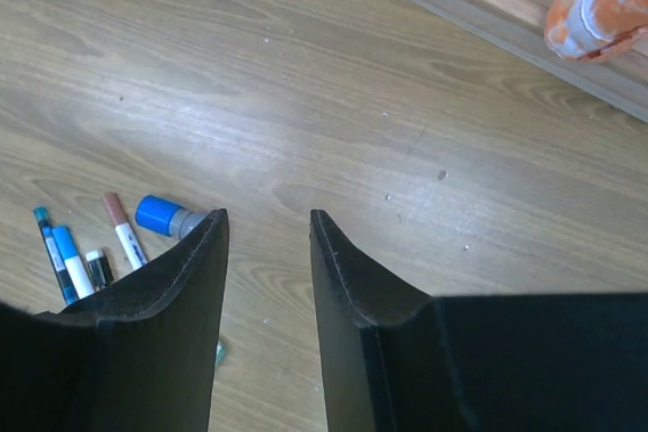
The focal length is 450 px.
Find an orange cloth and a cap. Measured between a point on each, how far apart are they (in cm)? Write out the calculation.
Orange cloth: at (598, 15), depth ≈ 25.0 cm
Cap: at (154, 212), depth ≈ 35.9 cm
Difference in the image plane ≈ 30.8 cm
Depth difference = 35.9 − 25.0 = 10.9 cm
Total distance = √(difference in the image plane² + depth difference²) = √(30.8² + 10.9²) = 32.7 cm
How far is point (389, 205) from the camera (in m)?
0.361
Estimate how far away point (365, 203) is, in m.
0.364
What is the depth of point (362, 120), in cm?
37.3
